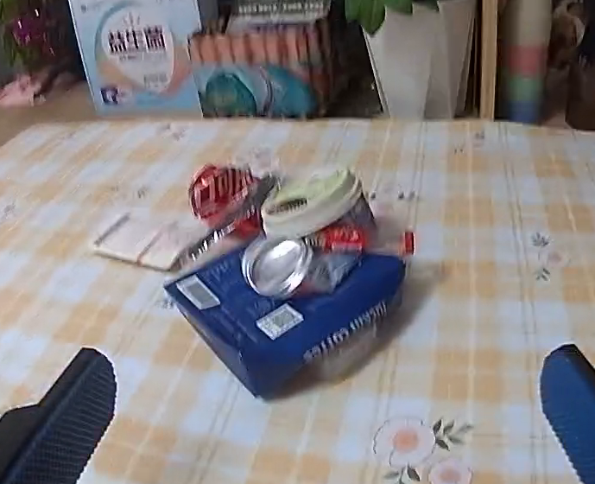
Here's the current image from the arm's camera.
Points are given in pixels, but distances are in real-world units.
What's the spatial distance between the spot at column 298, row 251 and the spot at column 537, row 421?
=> 21.0cm.
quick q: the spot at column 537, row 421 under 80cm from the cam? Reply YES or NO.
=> YES.
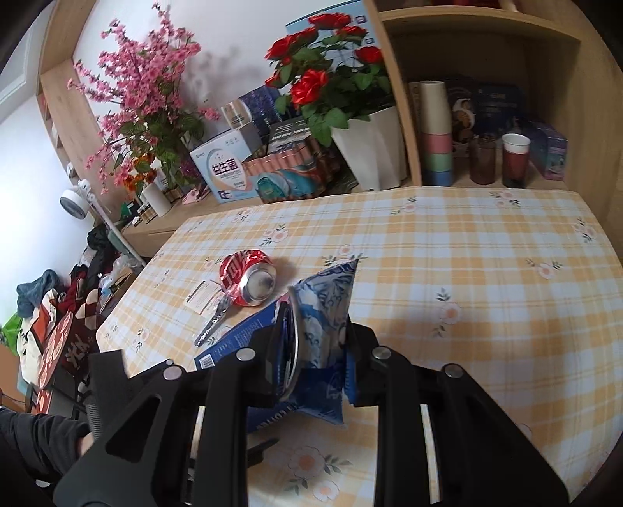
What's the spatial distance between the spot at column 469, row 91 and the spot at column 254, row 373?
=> 69.1cm.
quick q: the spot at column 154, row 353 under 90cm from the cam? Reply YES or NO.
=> YES.
